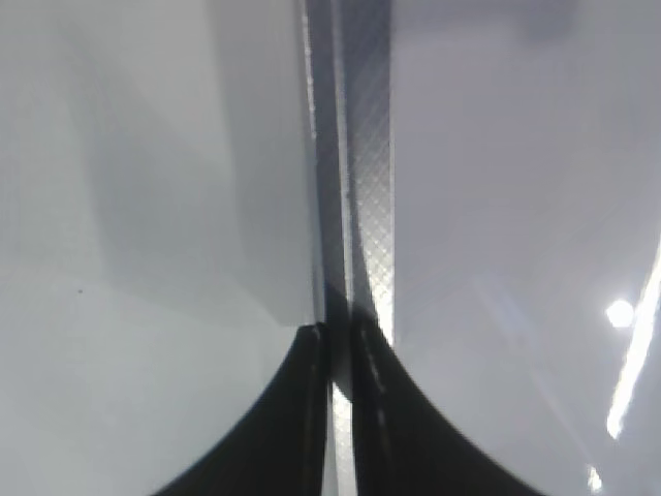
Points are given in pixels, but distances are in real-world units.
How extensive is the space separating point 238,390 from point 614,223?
0.353ft

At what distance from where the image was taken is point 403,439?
0.07 meters

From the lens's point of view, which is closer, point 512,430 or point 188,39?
point 188,39

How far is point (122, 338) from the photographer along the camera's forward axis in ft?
0.44

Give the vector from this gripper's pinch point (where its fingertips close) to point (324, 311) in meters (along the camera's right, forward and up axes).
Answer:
(-0.005, 0.010, 0.012)

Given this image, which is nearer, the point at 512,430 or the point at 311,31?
the point at 311,31

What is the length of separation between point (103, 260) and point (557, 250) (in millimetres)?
112

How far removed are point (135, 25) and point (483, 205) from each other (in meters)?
0.09

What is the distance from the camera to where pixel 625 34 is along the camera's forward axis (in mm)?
102

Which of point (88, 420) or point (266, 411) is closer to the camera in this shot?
point (266, 411)

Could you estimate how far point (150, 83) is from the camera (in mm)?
105

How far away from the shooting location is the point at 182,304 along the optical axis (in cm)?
13.0

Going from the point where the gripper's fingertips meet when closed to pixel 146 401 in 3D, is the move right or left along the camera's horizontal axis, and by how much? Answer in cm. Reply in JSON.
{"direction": "left", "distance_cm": 5.5}

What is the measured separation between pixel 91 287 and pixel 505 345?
11.0 centimetres

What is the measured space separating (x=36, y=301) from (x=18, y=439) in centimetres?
5.2

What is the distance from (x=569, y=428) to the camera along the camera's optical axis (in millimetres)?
156

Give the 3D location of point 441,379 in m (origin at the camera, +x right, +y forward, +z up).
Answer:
(0.031, 0.144, -0.042)

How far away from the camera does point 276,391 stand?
0.291ft

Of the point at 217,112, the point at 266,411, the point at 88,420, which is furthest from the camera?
the point at 88,420

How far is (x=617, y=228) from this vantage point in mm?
125

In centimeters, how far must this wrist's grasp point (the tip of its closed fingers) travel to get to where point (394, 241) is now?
3.3

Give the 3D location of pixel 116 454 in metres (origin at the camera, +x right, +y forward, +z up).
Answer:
(-0.065, 0.154, -0.066)

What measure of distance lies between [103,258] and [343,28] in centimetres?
7.8

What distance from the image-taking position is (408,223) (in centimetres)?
12.4

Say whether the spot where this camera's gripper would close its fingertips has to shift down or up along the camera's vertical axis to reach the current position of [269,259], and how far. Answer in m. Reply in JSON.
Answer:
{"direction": "up", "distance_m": 0.026}

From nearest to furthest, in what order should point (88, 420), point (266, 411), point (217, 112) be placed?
point (266, 411), point (217, 112), point (88, 420)

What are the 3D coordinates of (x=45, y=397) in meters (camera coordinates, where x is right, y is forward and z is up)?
(-0.081, 0.143, -0.046)
